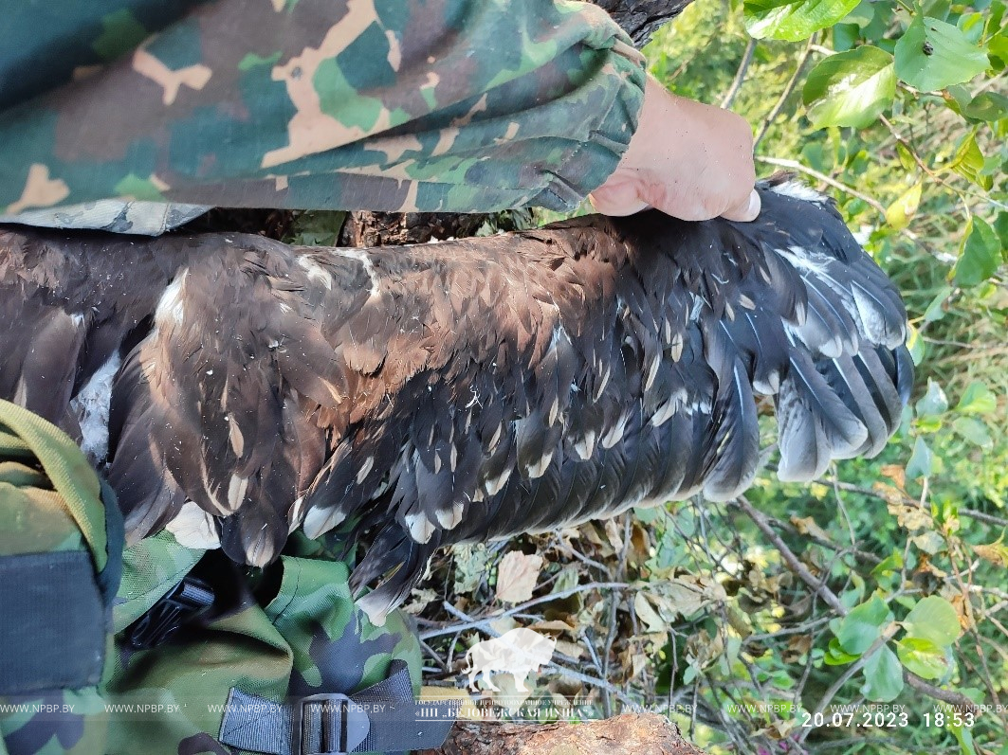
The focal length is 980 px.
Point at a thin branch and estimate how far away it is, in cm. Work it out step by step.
Pixel: (513, 610)
Edge pixels: (420, 635), (634, 586)
Apparent span = sqrt((634 - 420)**2 + (635 - 586)**2) = 220 px
Physical span ~ 16.6 cm
Distance from the camera = focal length * physical span / apparent span = 980 * 16.6 / 220 = 73.9 cm
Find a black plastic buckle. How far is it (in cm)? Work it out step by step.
Pixel: (171, 613)
Edge pixels: (130, 645), (209, 584)
Apparent span = sqrt((209 - 130)**2 + (645 - 584)**2) = 100 px
Physical span ~ 5.4 cm
Distance from the camera = focal length * physical span / apparent span = 980 * 5.4 / 100 = 52.9 cm
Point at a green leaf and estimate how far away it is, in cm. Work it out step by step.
Pixel: (850, 87)
Edge pixels: (809, 110), (892, 65)
Apparent span = sqrt((892 - 809)**2 + (110 - 65)**2) = 94 px
Physical span ~ 6.0 cm
Distance from the camera = focal length * physical span / apparent span = 980 * 6.0 / 94 = 62.6 cm
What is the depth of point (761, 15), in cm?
55.8
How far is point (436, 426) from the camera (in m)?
0.537
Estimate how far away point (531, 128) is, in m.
0.443
